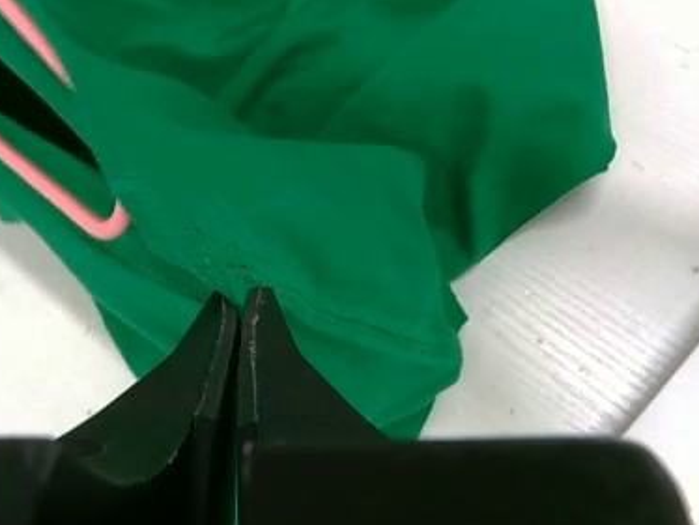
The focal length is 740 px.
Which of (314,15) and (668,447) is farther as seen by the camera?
(314,15)

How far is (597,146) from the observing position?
0.28 metres

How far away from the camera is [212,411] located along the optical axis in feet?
0.28

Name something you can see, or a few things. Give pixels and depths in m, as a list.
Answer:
- shirt (328, 2): 0.332 m

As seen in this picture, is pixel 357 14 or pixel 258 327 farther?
pixel 357 14

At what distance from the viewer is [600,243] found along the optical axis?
11.76 inches

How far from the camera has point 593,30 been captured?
29.3 cm

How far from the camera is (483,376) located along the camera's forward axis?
291mm

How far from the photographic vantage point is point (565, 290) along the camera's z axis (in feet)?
0.97

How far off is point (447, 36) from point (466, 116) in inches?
1.43

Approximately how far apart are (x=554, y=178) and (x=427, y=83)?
0.06 meters

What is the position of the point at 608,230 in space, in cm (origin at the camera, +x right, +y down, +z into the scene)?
(10.1, -1.3, 30.0)

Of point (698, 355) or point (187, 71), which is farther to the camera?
point (187, 71)

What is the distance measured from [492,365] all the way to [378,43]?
142mm

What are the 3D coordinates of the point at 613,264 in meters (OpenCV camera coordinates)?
(0.101, 0.000, 0.296)

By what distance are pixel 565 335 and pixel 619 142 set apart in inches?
3.31

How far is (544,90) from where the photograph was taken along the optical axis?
28.6 cm

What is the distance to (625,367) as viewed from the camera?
0.928 ft
